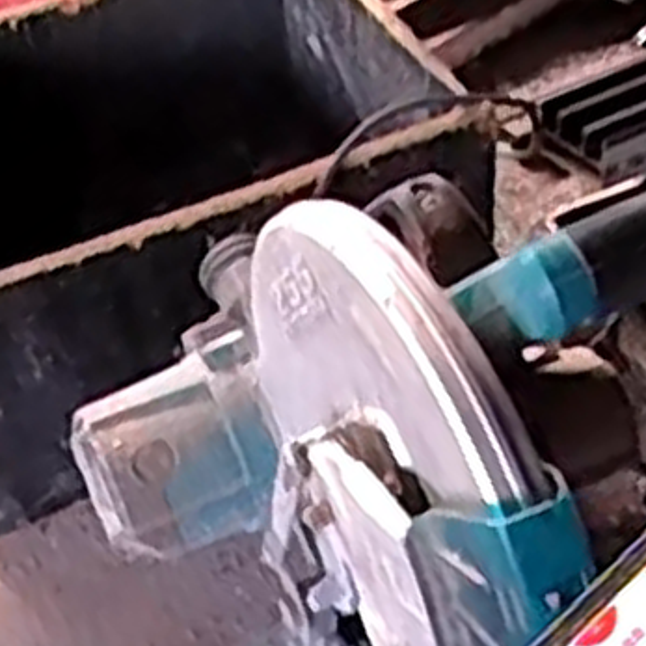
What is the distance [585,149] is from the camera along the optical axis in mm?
1055

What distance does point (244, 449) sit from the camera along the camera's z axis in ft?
2.351

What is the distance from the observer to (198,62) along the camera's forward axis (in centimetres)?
115.1

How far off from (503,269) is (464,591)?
0.120m

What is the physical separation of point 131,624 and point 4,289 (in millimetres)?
254

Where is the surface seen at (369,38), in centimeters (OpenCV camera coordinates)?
(3.5, -21.5, 101.6)

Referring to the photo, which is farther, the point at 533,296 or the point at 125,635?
the point at 125,635

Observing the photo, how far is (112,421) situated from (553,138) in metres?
0.508

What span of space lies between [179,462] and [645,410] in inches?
17.69

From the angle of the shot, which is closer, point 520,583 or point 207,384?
point 520,583

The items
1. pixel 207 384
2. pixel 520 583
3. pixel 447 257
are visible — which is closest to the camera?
pixel 520 583

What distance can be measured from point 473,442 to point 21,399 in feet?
1.565

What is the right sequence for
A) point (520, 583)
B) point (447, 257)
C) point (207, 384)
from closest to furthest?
1. point (520, 583)
2. point (447, 257)
3. point (207, 384)

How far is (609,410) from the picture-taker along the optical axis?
60.2 centimetres

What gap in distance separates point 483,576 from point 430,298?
10.2 centimetres

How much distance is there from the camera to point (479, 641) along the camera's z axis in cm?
49.6

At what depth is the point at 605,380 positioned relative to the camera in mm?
604

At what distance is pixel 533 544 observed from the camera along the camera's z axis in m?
0.455

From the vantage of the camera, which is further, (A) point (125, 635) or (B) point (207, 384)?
(A) point (125, 635)

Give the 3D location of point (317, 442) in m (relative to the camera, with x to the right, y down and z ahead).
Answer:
(-0.002, 0.052, 0.582)

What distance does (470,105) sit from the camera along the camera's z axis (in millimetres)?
907

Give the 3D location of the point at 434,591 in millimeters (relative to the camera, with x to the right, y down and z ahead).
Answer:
(42, 100, 500)

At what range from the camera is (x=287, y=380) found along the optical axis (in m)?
0.665
